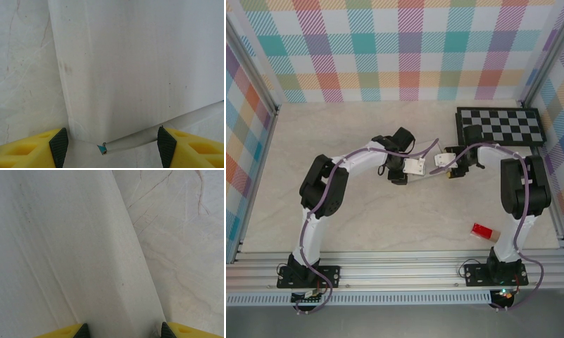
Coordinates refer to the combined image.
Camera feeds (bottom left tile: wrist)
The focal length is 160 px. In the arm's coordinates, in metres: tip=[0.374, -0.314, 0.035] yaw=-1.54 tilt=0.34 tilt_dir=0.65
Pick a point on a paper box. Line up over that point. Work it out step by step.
Paper box: at (96, 274)
Where the gripper would land: (124, 331)
Gap right in the image ~ -0.018 m
Gap up in the image ~ 0.032 m
Image right, in the arm's axes = (cos(yaw), sin(yaw)) = (cos(-1.54), sin(-1.54)) = (0.031, -1.000)
Image up, in the arm's axes = (-sin(yaw), cos(yaw)) = (1.000, 0.031)
Move = gap right * image right + gap up * image up = -0.018 * (0.031, -1.000) + 0.032 * (1.000, 0.031) = (0.031, 0.019) m
Target = tip + move = (0.374, -0.314) + (0.031, 0.019) = (0.405, -0.295) m
Distance to move = sqrt(0.031**2 + 0.019**2) = 0.036 m
Already lined up (within 0.02 m)? 0.036 >= 0.02, so no
